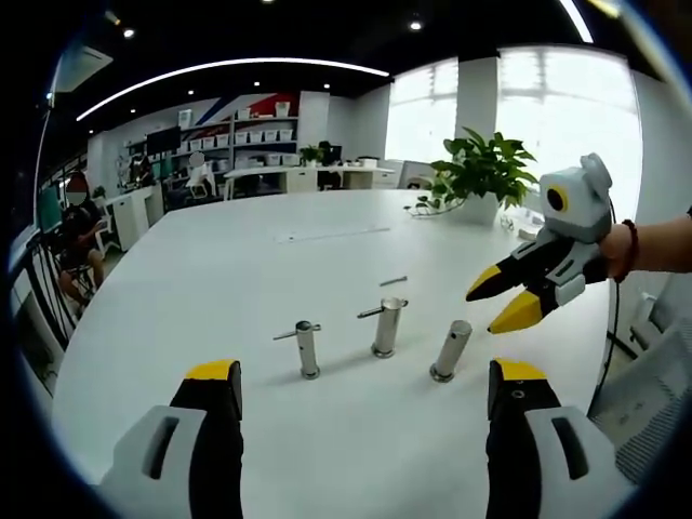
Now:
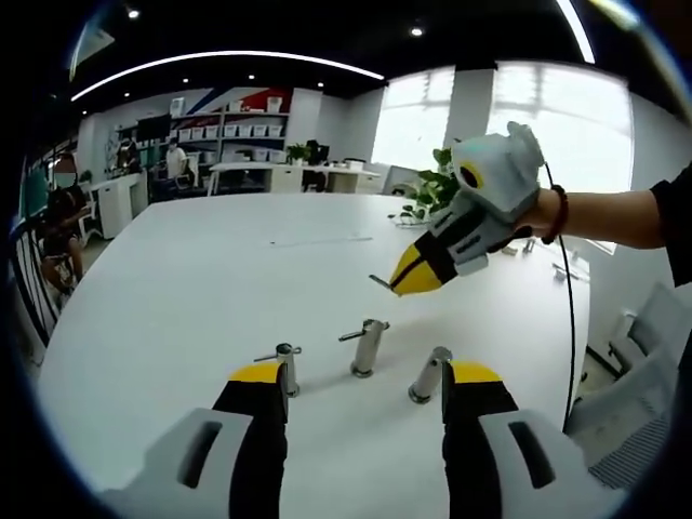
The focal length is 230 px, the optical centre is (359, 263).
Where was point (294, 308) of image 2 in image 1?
[314, 295]
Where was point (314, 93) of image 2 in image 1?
[321, 95]
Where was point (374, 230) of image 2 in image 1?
[391, 222]
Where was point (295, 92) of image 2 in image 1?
[302, 95]
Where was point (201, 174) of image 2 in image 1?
[217, 182]
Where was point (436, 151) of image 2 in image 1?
[446, 141]
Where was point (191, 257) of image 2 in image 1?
[211, 256]
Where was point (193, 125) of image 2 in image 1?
[203, 136]
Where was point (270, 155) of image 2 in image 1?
[283, 158]
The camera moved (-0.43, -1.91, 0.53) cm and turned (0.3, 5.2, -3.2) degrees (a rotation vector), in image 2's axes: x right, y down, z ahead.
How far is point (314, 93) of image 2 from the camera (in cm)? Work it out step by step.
Match in image 1: (321, 95)
Lens distortion: too large to triangulate
Depth by eye ≈ 422.6 cm
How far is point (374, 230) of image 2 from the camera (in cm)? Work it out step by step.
Match in image 1: (391, 222)
Lens distortion: small
Without the rotation = (391, 222) rotated by (-0.3, -5.2, 3.2) degrees = (372, 225)
Shift in y = 225 - 230 = -5 px, too small to triangulate
Depth by eye ≈ 66.1 cm
